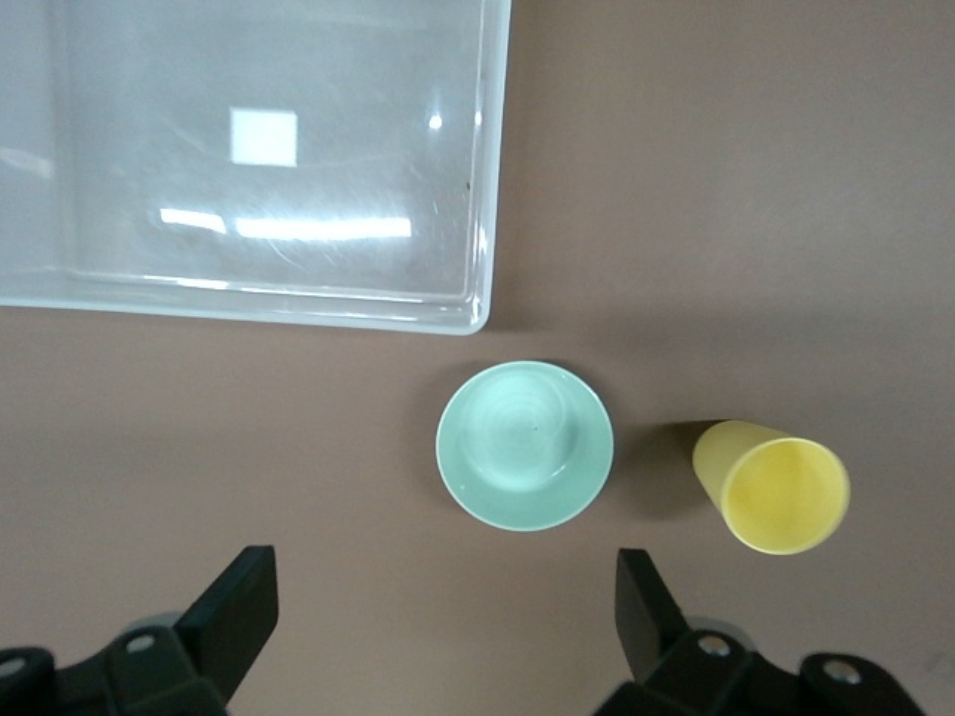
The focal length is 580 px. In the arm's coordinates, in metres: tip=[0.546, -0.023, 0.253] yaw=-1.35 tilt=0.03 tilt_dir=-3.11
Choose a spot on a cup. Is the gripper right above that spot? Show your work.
Cup: pixel (778, 485)
Spot straight below the gripper: (470, 407)
Error right in the image ≈ 0.204 m
Error up in the image ≈ -0.048 m
Image right, in the arm's axes = (cos(yaw), sin(yaw)) = (cos(-1.35), sin(-1.35)) = (0.219, -0.976)
Image up, in the arm's axes = (-sin(yaw), cos(yaw)) = (0.976, 0.219)
Move = error right * image right + error up * image up = 0.204 * (0.219, -0.976) + (-0.048) * (0.976, 0.219) = (-0.002, -0.210) m
Goal = tip + move = (0.546, -0.023) + (-0.002, -0.210) = (0.544, -0.233) m
Length of the move = sqrt((-0.002)^2 + (-0.210)^2) = 0.210 m
Lined up (within 0.02 m)? 0.210 >= 0.02, so no
